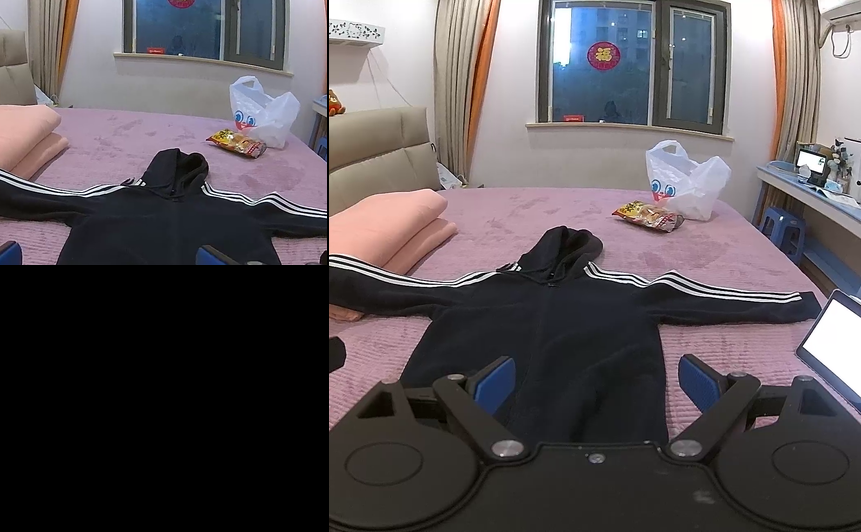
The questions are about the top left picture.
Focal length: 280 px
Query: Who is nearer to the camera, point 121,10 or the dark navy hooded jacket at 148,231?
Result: the dark navy hooded jacket at 148,231
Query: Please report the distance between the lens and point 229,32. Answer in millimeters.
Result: 2418 mm
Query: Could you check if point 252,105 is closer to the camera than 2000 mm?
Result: yes
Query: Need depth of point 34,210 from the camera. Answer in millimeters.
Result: 616 mm
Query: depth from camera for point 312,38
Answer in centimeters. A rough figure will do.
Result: 227 cm
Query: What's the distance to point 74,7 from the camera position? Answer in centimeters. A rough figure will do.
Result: 222 cm
